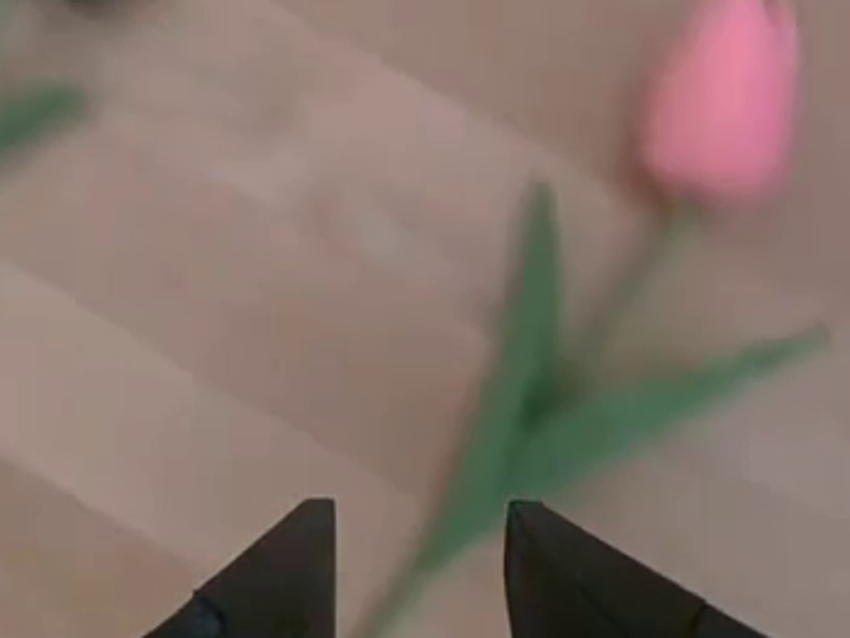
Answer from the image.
<question>How far apart sideways are the gripper tips and the pink tulip at pixel x=719, y=101, and in what direction (millimeters)?</question>
<answer>69 millimetres to the right</answer>
<question>Compute the distance along the gripper's forward axis from the finger tips to the pink tulip at pixel x=719, y=101. Answer in millimeters.</question>
<answer>~85 millimetres</answer>
<question>Should the gripper go up or down in the onboard camera view so it's aimed squarely at the pink tulip at pixel x=719, y=101?</question>
<answer>up</answer>
